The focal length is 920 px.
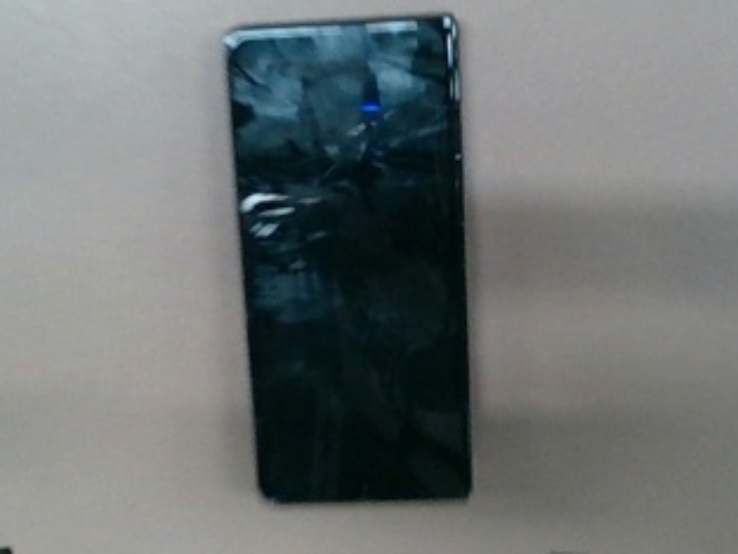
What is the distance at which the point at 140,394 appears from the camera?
0.316 metres

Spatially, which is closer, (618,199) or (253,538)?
(618,199)

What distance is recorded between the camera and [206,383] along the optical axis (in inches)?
12.39

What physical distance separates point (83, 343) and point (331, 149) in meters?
0.109

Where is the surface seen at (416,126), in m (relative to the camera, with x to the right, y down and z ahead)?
(0.015, -0.048, 0.288)

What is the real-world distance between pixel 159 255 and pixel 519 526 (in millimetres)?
158

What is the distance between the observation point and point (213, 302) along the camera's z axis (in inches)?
12.14

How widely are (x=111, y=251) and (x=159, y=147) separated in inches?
1.53

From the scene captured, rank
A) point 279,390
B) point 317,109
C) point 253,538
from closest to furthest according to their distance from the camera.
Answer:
point 317,109
point 279,390
point 253,538

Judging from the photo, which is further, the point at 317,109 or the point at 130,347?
the point at 130,347

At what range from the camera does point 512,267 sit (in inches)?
12.02

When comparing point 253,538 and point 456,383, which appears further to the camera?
point 253,538

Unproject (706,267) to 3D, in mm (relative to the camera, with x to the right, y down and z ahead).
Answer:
(112, -3, 305)

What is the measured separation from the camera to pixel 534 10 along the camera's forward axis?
287 mm

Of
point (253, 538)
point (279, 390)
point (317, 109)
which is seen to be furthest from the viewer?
point (253, 538)

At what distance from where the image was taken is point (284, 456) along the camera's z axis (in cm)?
31.2

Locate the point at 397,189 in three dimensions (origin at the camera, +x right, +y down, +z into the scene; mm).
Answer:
(9, -28, 292)

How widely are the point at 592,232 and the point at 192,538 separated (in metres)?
0.177

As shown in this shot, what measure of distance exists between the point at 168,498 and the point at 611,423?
0.157 metres

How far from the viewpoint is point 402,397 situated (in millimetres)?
307

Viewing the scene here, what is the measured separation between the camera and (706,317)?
1.013 feet

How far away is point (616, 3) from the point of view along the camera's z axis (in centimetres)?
28.6

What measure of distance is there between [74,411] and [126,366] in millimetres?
25
